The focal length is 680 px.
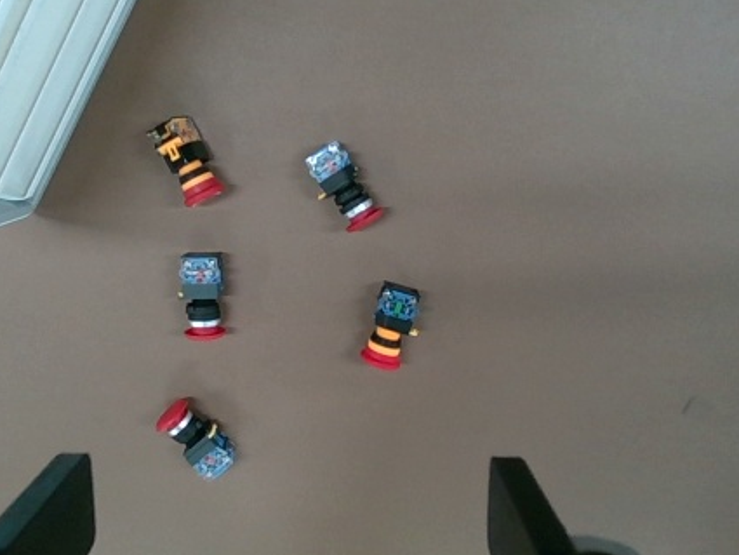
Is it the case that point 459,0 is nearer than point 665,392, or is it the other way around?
point 459,0

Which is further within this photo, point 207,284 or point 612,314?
point 612,314

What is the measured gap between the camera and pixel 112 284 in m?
0.62

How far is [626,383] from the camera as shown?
0.67 meters

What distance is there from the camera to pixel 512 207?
2.032 ft

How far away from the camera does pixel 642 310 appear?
64.8 cm

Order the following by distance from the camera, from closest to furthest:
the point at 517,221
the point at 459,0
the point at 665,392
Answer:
the point at 459,0, the point at 517,221, the point at 665,392

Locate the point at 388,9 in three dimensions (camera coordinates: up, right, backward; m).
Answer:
(0.232, 0.016, -0.573)

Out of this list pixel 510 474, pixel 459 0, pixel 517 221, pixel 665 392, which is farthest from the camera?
pixel 665 392

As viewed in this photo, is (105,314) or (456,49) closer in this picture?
(456,49)

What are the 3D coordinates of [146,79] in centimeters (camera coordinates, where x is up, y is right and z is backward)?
(17.6, -19.8, -57.8)

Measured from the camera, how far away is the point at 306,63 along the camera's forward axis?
581 mm

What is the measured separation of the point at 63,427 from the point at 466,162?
1.529 ft

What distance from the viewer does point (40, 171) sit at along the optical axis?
0.57 m

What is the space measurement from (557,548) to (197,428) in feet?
1.86

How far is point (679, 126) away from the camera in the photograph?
0.61 m

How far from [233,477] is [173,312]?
7.05 inches

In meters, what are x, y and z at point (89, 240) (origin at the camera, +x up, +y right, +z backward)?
(0.034, -0.261, -0.612)

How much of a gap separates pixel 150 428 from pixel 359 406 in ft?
0.68

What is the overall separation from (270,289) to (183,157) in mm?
146

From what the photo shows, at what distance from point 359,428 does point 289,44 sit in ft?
1.21

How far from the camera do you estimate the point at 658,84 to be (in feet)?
1.96

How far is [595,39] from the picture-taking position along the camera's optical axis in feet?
1.92
